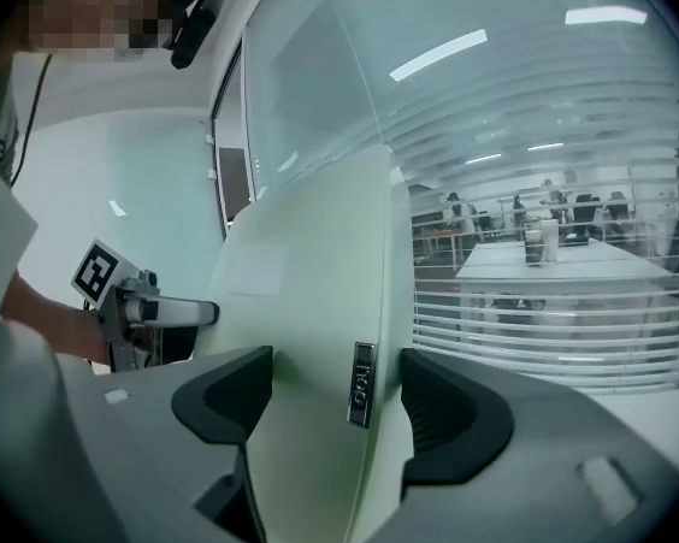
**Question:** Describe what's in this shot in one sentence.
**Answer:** A gripper's dark-tipped jaws are around a pale green case-like object with a small dark badge, with another gripper carrying a square marker on the left and an office behind glass and blinds on the right.

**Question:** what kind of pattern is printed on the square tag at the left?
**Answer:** Black and white blocky fiducial marker

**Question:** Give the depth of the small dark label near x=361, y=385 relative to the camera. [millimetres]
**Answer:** 70 mm

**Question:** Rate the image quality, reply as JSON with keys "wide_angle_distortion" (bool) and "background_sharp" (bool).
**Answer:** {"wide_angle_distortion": true, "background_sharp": false}

